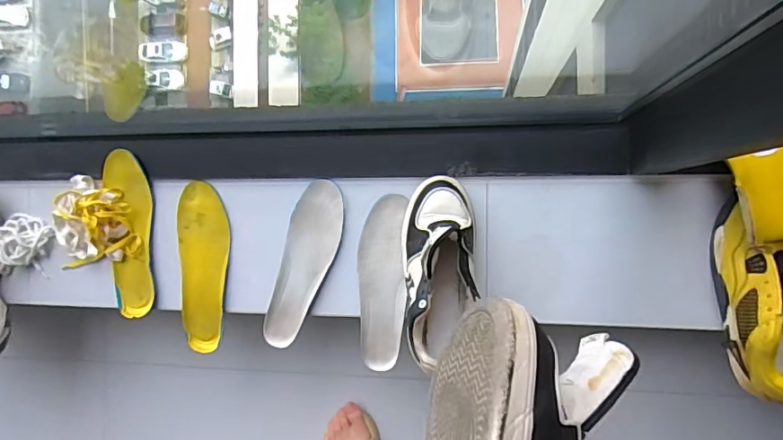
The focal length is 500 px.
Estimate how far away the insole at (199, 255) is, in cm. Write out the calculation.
Opposite edges: (203, 181), (203, 353)
Real size: about 28.8 cm
Size in the image = 353 - 181 = 172 px
Depth = focal length * real size / size in the image = 500 * 28.8 / 172 = 83.7 cm
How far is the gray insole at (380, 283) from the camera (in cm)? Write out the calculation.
Opposite edges: (385, 195), (379, 371)
Real size: about 27.6 cm
Size in the image = sqrt((385 - 379)^2 + (371 - 195)^2) = 176 px
Depth = focal length * real size / size in the image = 500 * 27.6 / 176 = 78.4 cm
